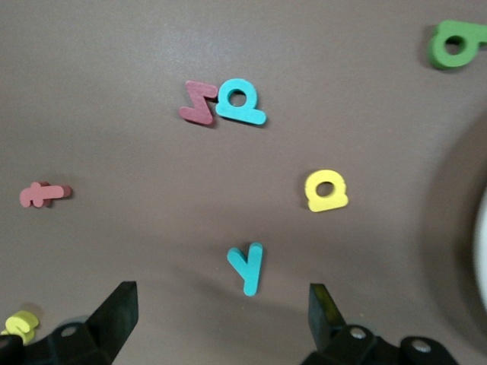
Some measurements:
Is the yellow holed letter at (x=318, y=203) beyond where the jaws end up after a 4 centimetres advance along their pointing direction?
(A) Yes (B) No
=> (B)
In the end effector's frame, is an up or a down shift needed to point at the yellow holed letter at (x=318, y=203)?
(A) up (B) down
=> (A)
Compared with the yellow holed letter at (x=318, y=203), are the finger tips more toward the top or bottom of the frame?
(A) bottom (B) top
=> (A)
